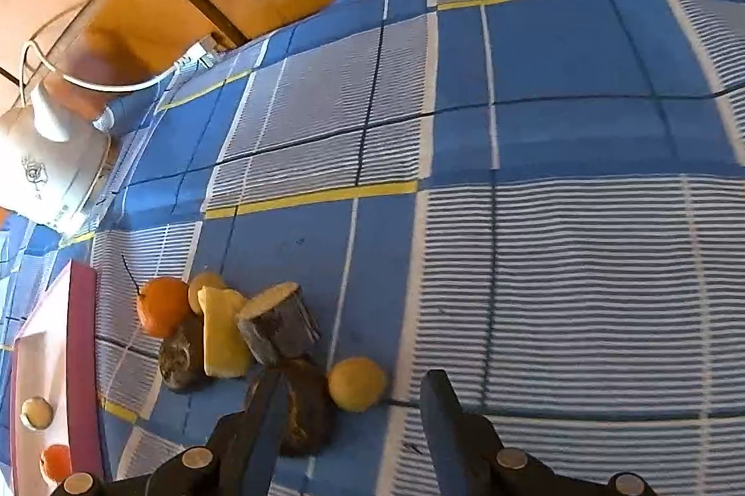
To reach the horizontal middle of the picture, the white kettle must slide right.
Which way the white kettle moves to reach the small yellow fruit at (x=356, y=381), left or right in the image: right.
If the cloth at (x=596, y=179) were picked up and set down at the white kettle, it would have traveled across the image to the left.
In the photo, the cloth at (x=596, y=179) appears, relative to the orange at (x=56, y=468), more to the right.
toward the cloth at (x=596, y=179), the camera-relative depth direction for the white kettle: closer
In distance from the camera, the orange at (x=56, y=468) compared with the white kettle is closer.
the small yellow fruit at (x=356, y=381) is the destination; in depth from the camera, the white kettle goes closer
